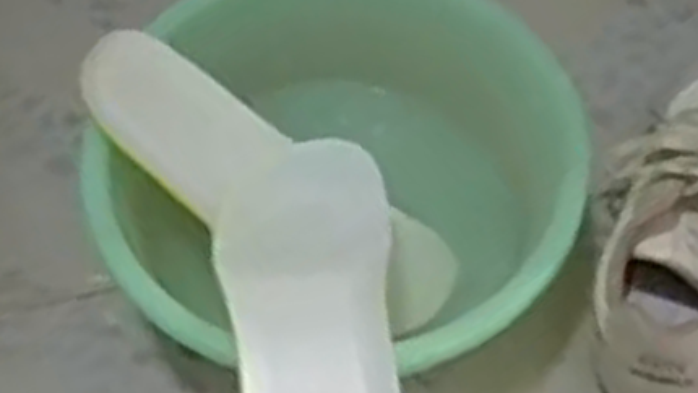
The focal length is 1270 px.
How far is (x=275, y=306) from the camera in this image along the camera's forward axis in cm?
58.9

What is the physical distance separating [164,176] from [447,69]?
174 millimetres

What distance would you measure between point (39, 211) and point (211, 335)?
22.3cm

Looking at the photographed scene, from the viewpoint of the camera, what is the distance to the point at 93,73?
0.649 metres

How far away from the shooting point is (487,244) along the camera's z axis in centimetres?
71.0

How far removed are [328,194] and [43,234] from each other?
0.670 ft

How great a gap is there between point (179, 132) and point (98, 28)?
0.225 metres

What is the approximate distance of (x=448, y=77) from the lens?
2.341 ft

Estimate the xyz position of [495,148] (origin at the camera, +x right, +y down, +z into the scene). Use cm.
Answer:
(8.2, -2.7, 71.1)

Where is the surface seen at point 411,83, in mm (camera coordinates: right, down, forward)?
(35, -63, 718)

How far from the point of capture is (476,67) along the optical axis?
70.9 cm

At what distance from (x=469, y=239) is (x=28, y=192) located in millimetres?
274

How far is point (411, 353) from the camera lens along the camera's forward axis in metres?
0.617

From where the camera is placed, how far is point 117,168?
2.128 ft

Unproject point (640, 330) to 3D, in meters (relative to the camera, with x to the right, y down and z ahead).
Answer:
(0.147, 0.068, 0.642)

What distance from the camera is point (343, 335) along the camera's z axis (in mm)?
576

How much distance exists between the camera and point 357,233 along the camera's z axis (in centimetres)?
64.0
